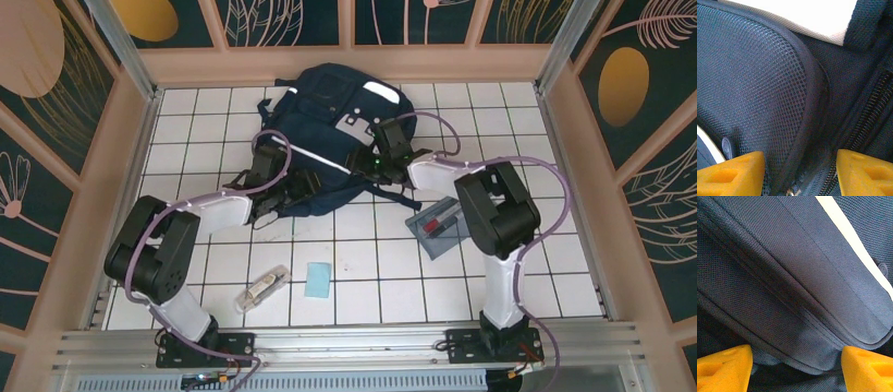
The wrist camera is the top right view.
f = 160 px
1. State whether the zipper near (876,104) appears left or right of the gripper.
right
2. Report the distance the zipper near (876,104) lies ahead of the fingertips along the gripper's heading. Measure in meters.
0.005 m
